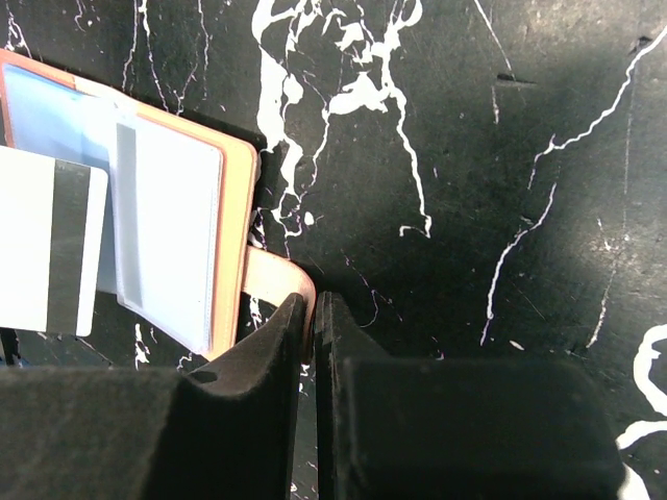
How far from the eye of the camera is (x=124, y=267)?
7.55 inches

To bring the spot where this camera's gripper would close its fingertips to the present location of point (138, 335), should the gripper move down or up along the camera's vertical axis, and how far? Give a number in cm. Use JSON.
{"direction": "down", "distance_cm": 2.9}

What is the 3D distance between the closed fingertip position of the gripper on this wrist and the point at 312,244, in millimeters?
20

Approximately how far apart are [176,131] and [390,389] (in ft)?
0.461

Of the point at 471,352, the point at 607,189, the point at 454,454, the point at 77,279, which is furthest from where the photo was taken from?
the point at 77,279

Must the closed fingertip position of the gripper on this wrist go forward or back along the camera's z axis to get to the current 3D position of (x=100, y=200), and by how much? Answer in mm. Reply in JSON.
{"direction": "forward", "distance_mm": 28}

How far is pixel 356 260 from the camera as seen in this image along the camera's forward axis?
14.3 cm

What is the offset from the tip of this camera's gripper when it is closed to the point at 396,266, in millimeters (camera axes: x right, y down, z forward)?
(29, -13, -13)

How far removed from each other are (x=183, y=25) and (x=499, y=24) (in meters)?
0.107

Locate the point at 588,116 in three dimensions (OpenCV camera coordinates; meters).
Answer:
(0.062, -0.033, 0.098)

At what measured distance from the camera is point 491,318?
12.7 centimetres

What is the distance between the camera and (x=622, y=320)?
110 mm

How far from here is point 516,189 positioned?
0.365ft

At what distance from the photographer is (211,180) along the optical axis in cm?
14.8

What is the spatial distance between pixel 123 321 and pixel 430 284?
17.9 centimetres

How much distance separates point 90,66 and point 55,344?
20.5 cm

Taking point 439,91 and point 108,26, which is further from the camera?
point 108,26

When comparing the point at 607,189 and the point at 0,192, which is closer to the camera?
the point at 607,189

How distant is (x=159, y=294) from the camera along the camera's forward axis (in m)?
0.185

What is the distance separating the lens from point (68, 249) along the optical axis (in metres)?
0.179

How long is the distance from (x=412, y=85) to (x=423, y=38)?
0.49 inches

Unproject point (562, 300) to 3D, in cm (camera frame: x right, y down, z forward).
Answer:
(6.4, 1.3, 11.5)

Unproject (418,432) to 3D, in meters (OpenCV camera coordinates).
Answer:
(0.007, 0.014, 0.032)

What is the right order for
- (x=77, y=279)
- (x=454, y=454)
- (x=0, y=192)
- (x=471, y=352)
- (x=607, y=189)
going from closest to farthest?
(x=454, y=454), (x=607, y=189), (x=471, y=352), (x=0, y=192), (x=77, y=279)

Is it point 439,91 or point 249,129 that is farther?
point 249,129

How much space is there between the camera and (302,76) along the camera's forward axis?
130mm
